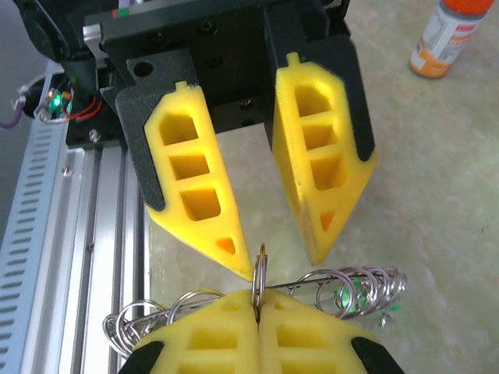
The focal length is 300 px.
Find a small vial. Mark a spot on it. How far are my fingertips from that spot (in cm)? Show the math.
Where the fingertips would meet: at (257, 306), depth ~ 9.3 cm
Small vial: at (456, 19), depth ~ 34.1 cm
Ahead = object depth - fingertip depth = 34.1 - 9.3 = 24.8 cm
Right of the fingertips ~ 23.1 cm
Down from the fingertips ~ -22.8 cm
Total distance = sqrt(ahead**2 + right**2 + down**2) = sqrt(24.8**2 + 23.1**2 + (-22.8)**2) = 40.8 cm
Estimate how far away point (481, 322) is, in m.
0.260
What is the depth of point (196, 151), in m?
0.092
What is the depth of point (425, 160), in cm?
34.5
